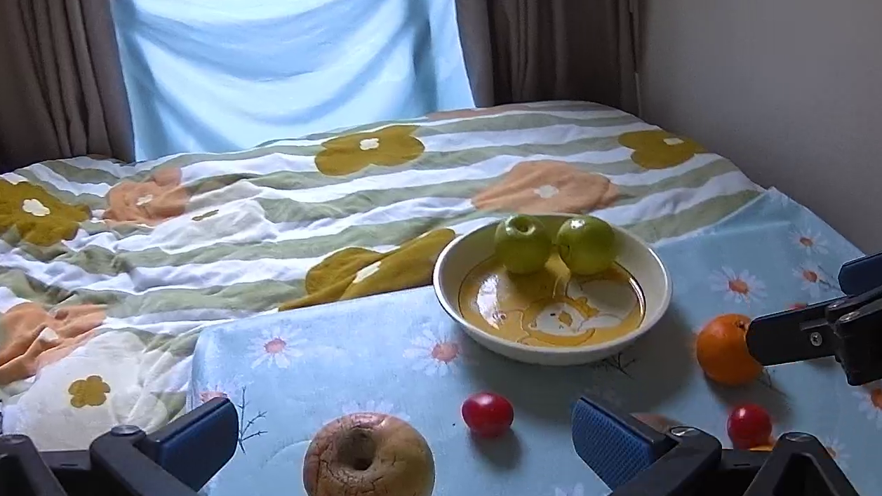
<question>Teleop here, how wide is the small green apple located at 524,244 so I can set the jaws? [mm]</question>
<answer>49 mm</answer>
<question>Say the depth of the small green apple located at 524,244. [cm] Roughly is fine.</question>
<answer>44 cm</answer>
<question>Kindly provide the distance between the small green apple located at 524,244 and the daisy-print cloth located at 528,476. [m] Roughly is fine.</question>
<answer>0.21 m</answer>
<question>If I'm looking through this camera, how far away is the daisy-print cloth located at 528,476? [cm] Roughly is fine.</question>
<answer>30 cm</answer>
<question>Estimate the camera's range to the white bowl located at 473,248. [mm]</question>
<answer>482 mm</answer>
